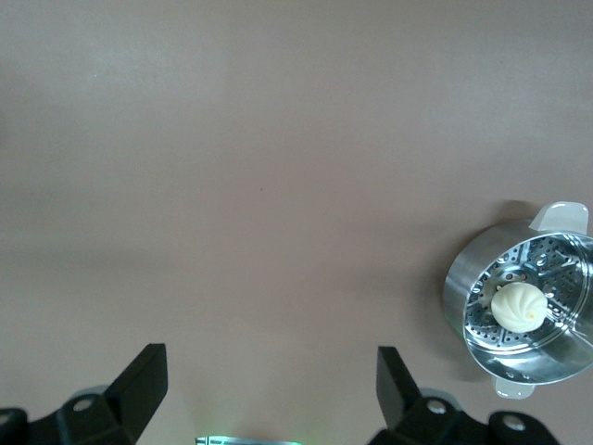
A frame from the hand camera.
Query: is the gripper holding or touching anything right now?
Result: no, the jaws are open and there's nothing between them.
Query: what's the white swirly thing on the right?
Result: looks like a steamed bun
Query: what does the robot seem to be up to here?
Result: probably moving food in or out of a pot
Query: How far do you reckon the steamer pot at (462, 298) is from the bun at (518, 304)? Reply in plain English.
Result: ~105 mm
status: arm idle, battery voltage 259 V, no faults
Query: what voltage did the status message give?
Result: 259 V
